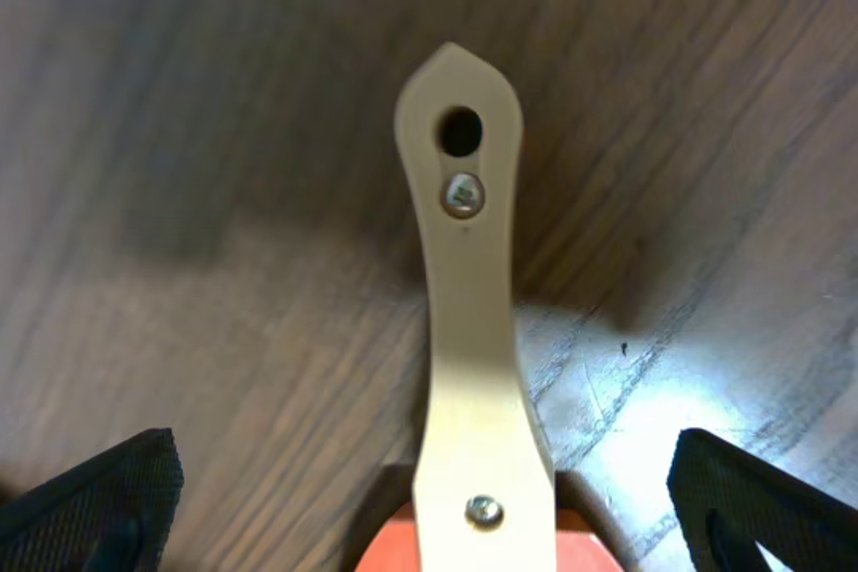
Operator: What lateral correction lines the TCP up with the cream handle at (483, 461)?
Robot: 15 millimetres right
Operator: how far ahead of the gripper tips is the cream handle at (483, 461) along its axis
a. 5 millimetres
b. 9 millimetres
c. 20 millimetres
Robot: c.
